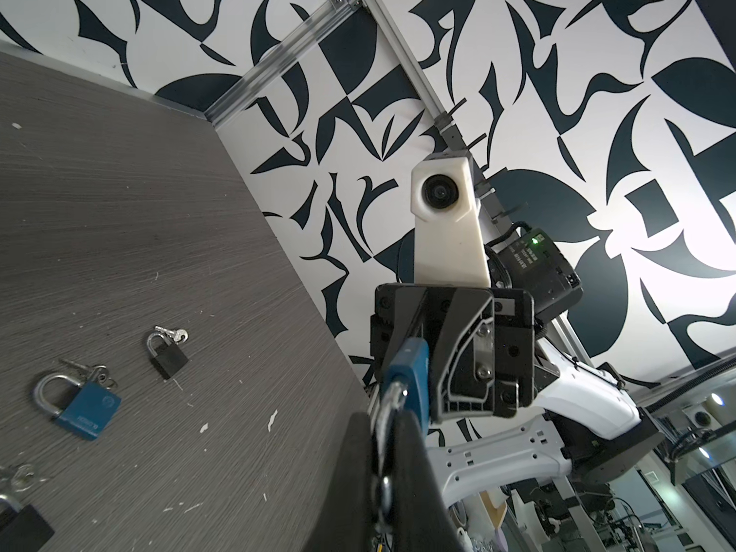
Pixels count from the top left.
Judging by the image, which way, down or up, should the dark padlock near (27,532) go to reach the blue padlock near (92,407)?
Answer: up
How should the gripper move laterally to back off from the dark padlock near (27,532): to the right or to the left?
Answer: right
In this frame, does nudging the blue padlock near (92,407) right put more distance between it and the gripper?
Answer: no
